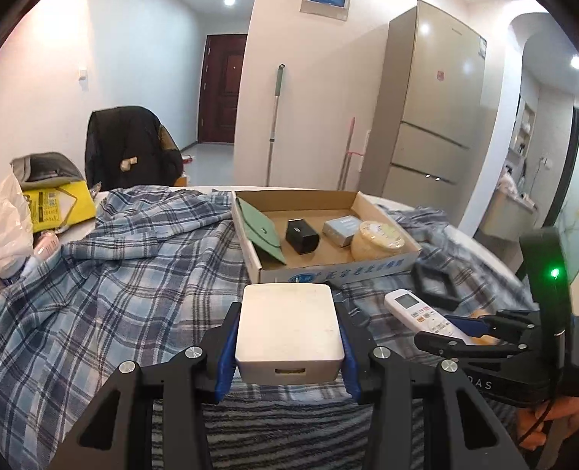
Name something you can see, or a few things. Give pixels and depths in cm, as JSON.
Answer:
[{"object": "white rectangular box", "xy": [290, 333], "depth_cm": 9.1}, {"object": "striped cloth", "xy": [288, 439], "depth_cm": 10.3}, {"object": "small grey box", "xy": [341, 230], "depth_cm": 34.2}, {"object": "plaid shirt", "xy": [116, 280], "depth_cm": 21.2}]

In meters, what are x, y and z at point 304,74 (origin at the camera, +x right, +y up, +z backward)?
(0.104, 1.075, -1.296)

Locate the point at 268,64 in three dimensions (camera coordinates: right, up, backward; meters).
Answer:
(-0.139, 1.141, -1.255)

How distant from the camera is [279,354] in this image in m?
0.082

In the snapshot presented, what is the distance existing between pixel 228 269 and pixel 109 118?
4.328 ft

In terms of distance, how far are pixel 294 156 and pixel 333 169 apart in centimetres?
30.2

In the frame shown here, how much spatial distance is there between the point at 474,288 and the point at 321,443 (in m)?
0.341

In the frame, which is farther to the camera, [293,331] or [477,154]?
[477,154]

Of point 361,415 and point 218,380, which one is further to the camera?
point 361,415

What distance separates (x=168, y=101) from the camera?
2473 mm

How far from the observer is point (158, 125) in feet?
3.646

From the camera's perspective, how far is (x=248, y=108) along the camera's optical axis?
55.54 inches

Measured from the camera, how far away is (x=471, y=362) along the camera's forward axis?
10.1 centimetres

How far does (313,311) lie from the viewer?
0.336 ft

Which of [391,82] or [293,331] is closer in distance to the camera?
[293,331]

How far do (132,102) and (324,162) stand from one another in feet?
6.703

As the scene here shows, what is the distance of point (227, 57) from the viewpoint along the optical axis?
310.0 cm

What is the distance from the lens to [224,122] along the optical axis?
3742 millimetres
